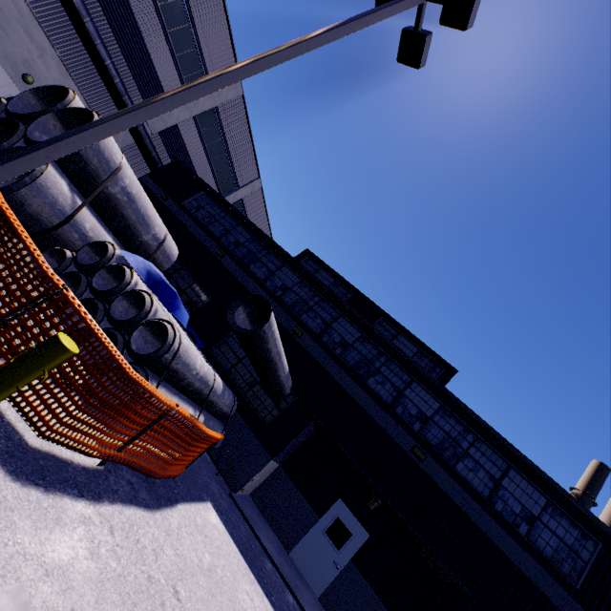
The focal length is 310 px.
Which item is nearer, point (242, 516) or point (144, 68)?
point (242, 516)

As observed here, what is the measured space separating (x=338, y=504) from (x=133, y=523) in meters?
9.04

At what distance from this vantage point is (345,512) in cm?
1111

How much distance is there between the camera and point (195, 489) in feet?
23.5

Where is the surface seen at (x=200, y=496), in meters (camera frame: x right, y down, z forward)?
(-2.45, 4.49, 7.16)

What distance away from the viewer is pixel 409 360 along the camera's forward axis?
11.8 metres

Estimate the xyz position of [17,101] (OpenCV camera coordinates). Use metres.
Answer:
(-9.11, -6.45, 9.66)

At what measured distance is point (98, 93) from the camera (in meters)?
17.4

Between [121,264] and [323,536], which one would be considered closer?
[121,264]

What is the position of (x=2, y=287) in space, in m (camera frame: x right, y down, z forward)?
(-3.60, -0.21, 3.63)

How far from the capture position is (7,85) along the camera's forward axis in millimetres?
15039

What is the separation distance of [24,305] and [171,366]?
11.1ft

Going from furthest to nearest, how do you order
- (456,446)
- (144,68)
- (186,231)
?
(144,68), (186,231), (456,446)

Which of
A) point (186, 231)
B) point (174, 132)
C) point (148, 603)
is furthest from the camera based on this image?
point (174, 132)

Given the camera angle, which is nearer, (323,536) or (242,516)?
(242,516)

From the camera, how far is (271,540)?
979cm

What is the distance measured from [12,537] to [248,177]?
2909 cm

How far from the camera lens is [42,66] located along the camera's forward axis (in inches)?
604

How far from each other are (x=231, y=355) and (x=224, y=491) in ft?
16.0

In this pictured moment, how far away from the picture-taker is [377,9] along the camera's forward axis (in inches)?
233

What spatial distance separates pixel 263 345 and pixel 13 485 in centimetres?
506

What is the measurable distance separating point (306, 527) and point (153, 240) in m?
11.9

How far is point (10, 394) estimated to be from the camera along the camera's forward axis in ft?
7.55
